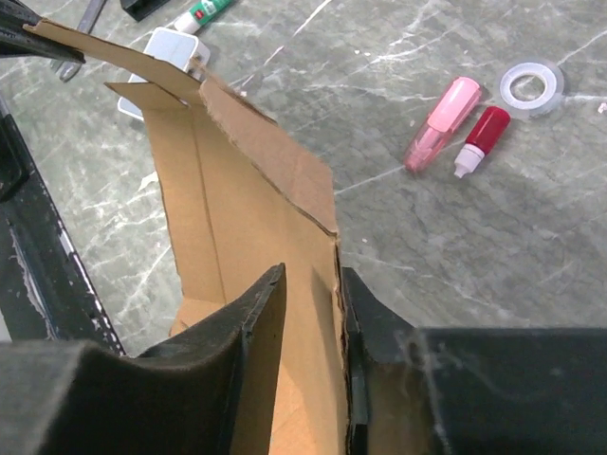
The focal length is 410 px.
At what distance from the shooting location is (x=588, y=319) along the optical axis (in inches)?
10.51

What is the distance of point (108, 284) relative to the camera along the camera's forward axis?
1.442 feet

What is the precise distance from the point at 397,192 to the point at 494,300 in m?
0.112

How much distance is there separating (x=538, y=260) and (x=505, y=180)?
2.54 inches

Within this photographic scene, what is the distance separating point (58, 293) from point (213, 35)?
331 millimetres

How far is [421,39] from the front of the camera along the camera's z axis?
0.358m

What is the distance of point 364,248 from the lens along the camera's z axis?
33.9cm

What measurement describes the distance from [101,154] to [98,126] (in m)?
0.039

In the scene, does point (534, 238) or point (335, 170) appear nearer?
point (534, 238)

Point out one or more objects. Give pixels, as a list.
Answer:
- box (241, 217)

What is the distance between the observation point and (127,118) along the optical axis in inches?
18.93

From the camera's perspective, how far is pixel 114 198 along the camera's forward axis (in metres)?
0.463

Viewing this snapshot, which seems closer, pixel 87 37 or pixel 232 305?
pixel 232 305

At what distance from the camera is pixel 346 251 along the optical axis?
34.5 cm

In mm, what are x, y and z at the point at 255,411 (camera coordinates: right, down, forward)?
(-11, 42, 93)

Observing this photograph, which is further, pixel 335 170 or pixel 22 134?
pixel 22 134

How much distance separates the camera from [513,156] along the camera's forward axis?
307 mm

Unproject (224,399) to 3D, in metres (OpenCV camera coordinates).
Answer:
(-0.013, 0.028, 0.067)
